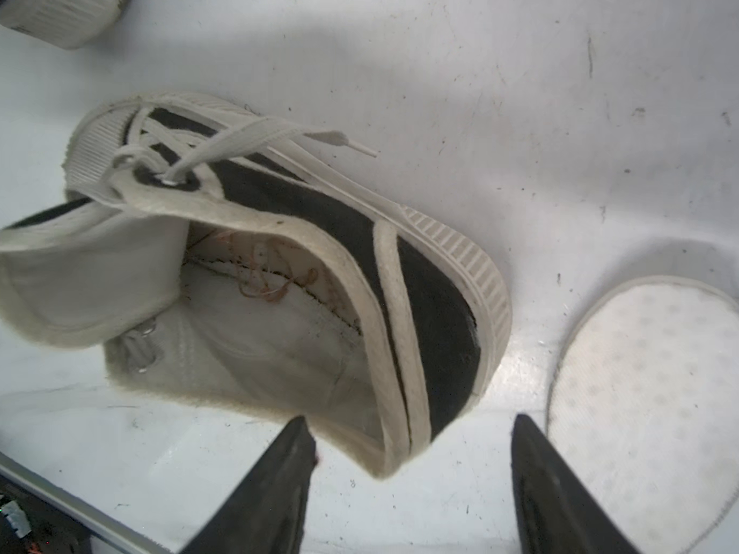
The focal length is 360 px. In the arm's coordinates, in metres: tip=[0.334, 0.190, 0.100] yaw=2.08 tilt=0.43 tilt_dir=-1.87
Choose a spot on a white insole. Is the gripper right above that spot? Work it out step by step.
White insole: at (653, 410)
Spot straight below the gripper: (425, 405)
Error right in the image: about 0.082 m
Error up in the image: about -0.029 m
Image right, in the arm's axes = (cos(yaw), sin(yaw)) = (cos(2.08), sin(2.08)) = (-0.487, 0.873)
Image up, in the arm's axes = (-sin(yaw), cos(yaw)) = (-0.873, -0.487)
Move = error right * image right + error up * image up = 0.082 * (-0.487, 0.873) + (-0.029) * (-0.873, -0.487) = (-0.015, 0.086) m
Goal = tip + move = (0.334, 0.190) + (-0.015, 0.086) = (0.319, 0.276) m
Length of the move = sqrt((-0.015)^2 + 0.086^2) = 0.087 m
Lined up (within 0.02 m)? 0.087 >= 0.02, so no
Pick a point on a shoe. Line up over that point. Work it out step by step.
Shoe: at (270, 293)
Spot straight below the gripper: (425, 405)
Error right in the image: about -0.093 m
Error up in the image: about 0.008 m
Image right, in the arm's axes = (cos(yaw), sin(yaw)) = (cos(2.08), sin(2.08)) = (-0.487, 0.873)
Image up, in the arm's axes = (-sin(yaw), cos(yaw)) = (-0.873, -0.487)
Move = error right * image right + error up * image up = -0.093 * (-0.487, 0.873) + 0.008 * (-0.873, -0.487) = (0.038, -0.085) m
Goal = tip + move = (0.334, 0.190) + (0.038, -0.085) = (0.372, 0.105) m
Length of the move = sqrt(0.038^2 + (-0.085)^2) = 0.093 m
Lined up before moving (within 0.02 m)? 0.093 >= 0.02, so no
